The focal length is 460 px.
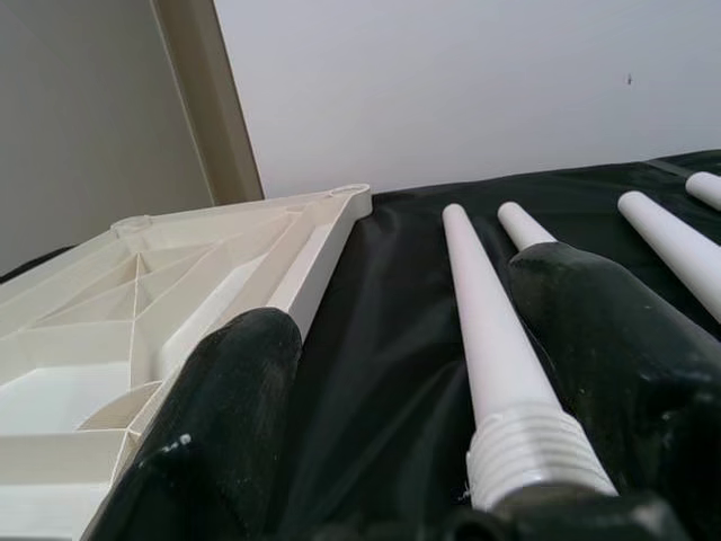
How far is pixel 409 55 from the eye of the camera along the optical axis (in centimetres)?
54.8

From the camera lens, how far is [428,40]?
53.8cm

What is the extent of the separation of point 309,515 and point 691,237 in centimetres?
24.4

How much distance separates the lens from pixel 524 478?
0.084 meters

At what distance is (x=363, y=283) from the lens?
12.45 inches

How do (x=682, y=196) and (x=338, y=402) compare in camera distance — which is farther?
(x=682, y=196)

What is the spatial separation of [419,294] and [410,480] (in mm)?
140

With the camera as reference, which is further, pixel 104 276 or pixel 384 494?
pixel 104 276

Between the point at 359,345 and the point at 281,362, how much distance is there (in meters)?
0.175

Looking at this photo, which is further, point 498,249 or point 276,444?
point 498,249

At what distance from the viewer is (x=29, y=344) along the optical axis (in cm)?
28.7

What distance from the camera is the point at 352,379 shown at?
228mm

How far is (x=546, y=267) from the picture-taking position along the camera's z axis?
8.5 cm

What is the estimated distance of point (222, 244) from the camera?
1.345 ft

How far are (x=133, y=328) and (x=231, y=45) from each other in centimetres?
44.6

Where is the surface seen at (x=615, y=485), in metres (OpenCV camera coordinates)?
(0.038, 0.033, 0.068)

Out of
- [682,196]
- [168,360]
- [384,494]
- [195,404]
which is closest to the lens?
[195,404]

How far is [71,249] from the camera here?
426 millimetres

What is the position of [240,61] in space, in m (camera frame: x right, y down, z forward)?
(-0.157, -0.263, 0.588)

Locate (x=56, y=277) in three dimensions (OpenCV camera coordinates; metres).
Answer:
(-0.251, 0.011, 0.374)

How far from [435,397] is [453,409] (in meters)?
0.013

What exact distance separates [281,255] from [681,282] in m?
0.251

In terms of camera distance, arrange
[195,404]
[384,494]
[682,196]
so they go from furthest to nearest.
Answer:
[682,196]
[384,494]
[195,404]
